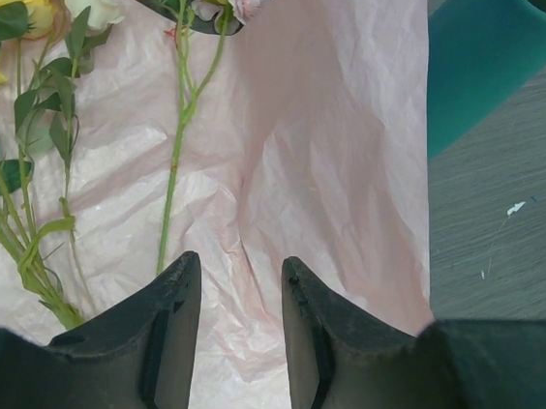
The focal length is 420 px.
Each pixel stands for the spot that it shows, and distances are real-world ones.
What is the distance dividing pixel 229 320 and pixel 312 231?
11.3 centimetres

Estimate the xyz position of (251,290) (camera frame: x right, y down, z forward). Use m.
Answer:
(-0.020, 0.076, 0.369)

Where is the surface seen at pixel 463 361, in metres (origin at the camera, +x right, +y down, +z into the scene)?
(0.015, 0.012, 0.033)

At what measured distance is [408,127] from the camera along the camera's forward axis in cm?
21.5

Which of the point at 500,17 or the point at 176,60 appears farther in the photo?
the point at 176,60

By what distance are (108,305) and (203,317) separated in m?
0.080

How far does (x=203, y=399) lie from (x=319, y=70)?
10.69 inches

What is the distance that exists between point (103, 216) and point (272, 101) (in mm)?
175

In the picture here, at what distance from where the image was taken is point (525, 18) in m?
0.249

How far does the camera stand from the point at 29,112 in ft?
1.045

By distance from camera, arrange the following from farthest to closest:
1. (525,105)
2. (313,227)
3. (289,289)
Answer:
(525,105)
(313,227)
(289,289)

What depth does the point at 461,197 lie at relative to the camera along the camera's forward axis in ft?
1.504

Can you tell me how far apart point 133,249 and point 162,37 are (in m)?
0.215

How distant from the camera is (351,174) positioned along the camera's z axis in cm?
25.5

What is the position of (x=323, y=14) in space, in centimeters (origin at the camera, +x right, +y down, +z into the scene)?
(2.8, -10.5, 23.5)

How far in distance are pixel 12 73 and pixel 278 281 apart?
0.297 m

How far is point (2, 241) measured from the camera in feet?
1.065

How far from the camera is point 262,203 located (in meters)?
0.342

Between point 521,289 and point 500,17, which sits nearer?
point 500,17

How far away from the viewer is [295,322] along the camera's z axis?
10.3 centimetres

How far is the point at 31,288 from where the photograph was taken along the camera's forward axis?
1.014 ft

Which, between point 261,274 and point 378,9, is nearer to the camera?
point 378,9

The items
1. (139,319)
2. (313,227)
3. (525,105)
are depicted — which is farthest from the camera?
(525,105)
